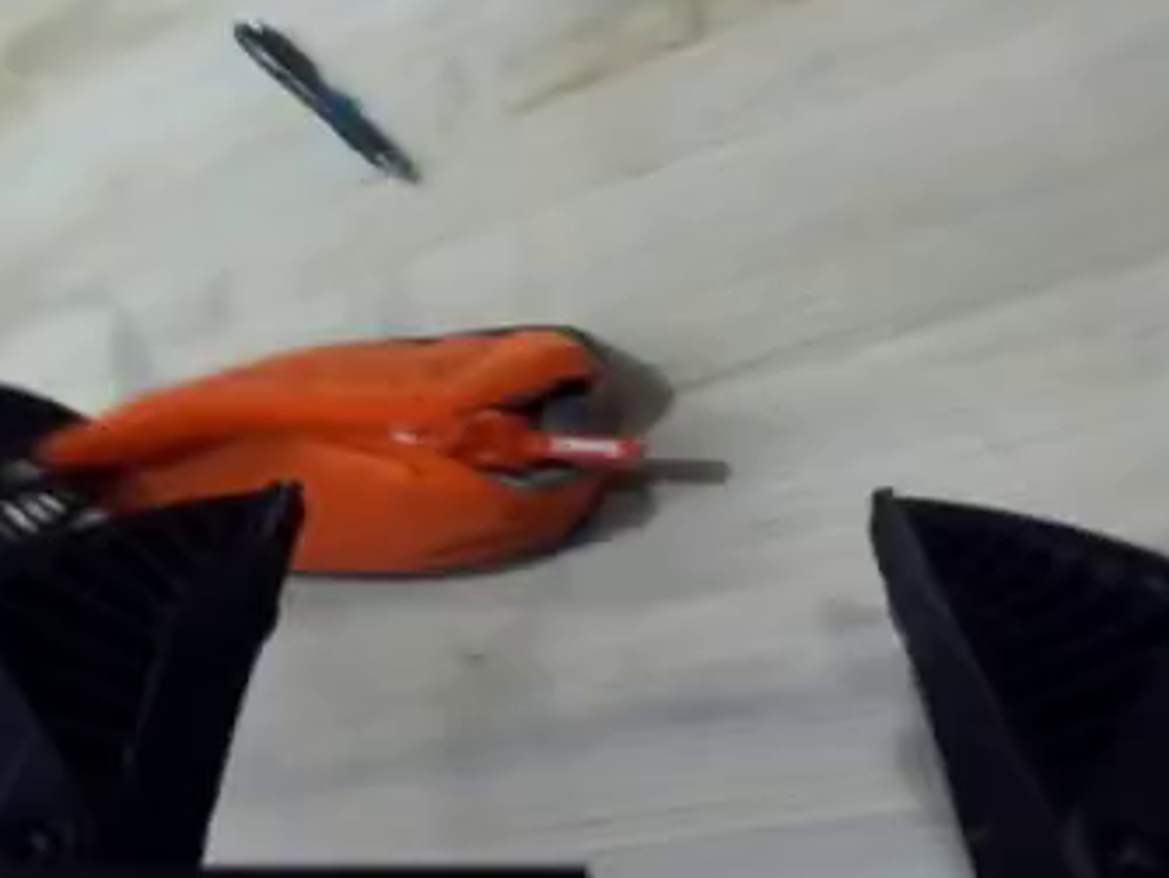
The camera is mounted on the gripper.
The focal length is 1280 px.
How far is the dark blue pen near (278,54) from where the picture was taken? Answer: About 59.6 cm
